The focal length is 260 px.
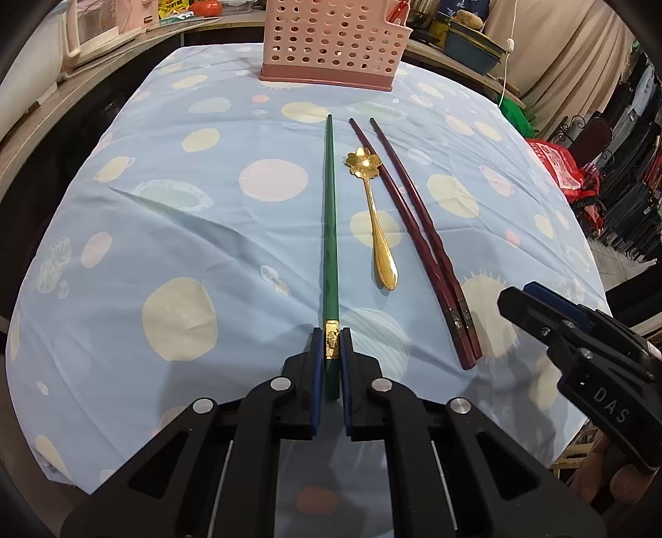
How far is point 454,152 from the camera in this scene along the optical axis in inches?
9.35

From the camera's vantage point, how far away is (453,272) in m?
0.158

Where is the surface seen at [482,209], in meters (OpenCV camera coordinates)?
(0.139, -0.054, 0.200)

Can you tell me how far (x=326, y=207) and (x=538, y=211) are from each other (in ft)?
0.890

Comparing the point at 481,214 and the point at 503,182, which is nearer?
the point at 481,214

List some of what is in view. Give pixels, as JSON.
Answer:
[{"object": "beige curtain", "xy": [550, 49]}]

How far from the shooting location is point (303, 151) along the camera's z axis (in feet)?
0.621

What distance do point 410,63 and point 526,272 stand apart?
2.586ft

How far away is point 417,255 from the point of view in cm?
16.1

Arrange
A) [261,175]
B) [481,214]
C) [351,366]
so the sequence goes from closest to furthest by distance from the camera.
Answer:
[351,366] < [261,175] < [481,214]

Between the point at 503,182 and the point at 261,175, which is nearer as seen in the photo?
the point at 261,175

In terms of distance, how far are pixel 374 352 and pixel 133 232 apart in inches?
6.62

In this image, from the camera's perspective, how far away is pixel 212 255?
5.30 inches

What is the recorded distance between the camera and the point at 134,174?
0.152 meters

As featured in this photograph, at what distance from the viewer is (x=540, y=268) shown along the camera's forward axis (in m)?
0.185

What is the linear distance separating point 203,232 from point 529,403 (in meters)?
0.253

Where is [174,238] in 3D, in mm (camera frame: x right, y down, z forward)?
(-96, -18, 134)

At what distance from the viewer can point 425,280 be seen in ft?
0.504
